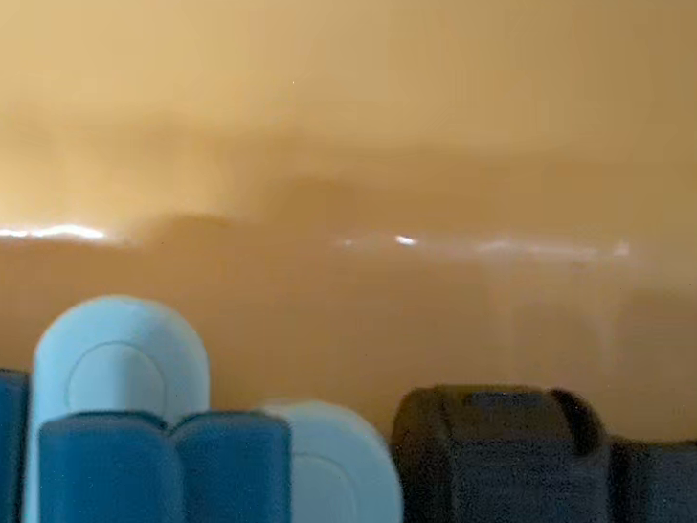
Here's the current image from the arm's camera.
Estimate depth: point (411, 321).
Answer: 137 mm
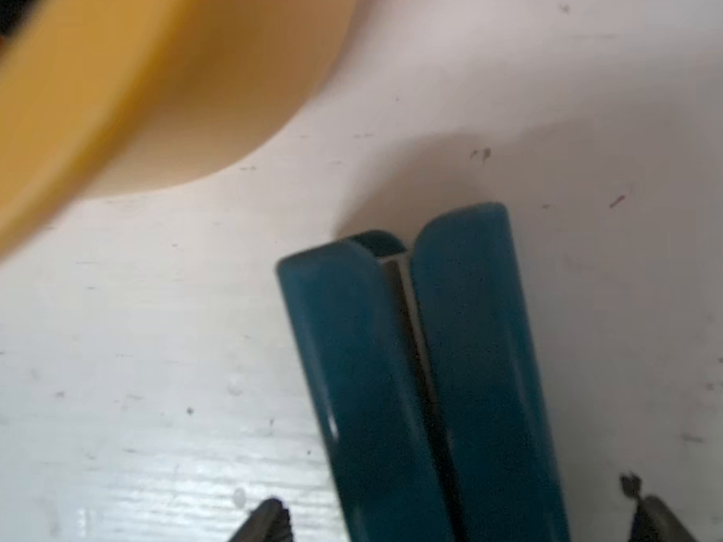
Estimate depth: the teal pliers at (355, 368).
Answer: 86 mm
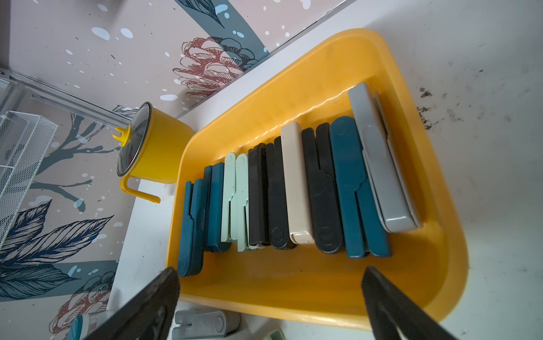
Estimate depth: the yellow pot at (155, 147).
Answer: 409 mm
